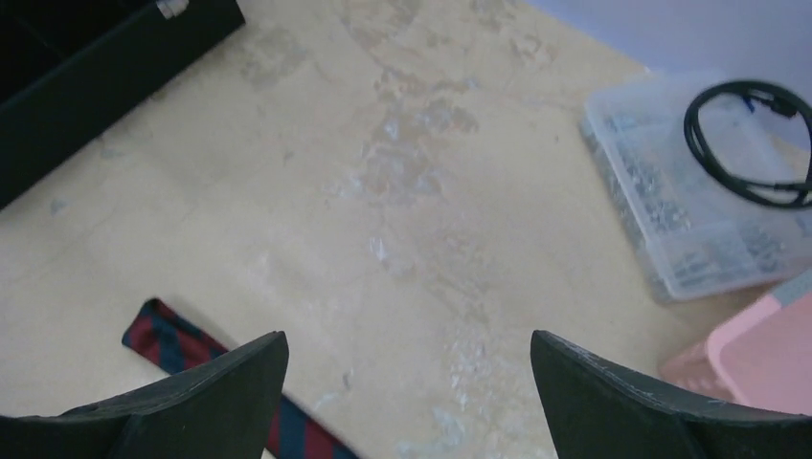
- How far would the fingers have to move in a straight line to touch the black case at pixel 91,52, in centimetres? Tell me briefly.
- roughly 43.6cm
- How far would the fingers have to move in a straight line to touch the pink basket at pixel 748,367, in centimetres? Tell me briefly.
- roughly 32.9cm
